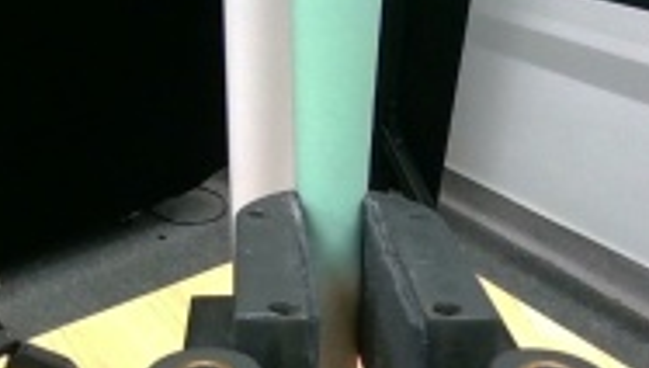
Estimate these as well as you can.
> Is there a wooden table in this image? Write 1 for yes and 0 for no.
1
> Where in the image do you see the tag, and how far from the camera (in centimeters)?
The camera can't see the tag from here.
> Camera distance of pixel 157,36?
The camera's distance to pixel 157,36 comes out to 161 cm.
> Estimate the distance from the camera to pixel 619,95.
From the lens, pixel 619,95 is about 157 cm away.
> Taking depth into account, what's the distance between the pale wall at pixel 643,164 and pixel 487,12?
A straight line from the pale wall at pixel 643,164 to pixel 487,12 would be 47 cm long.
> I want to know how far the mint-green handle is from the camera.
The depth of the mint-green handle is 9 cm.
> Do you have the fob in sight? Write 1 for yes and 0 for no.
0
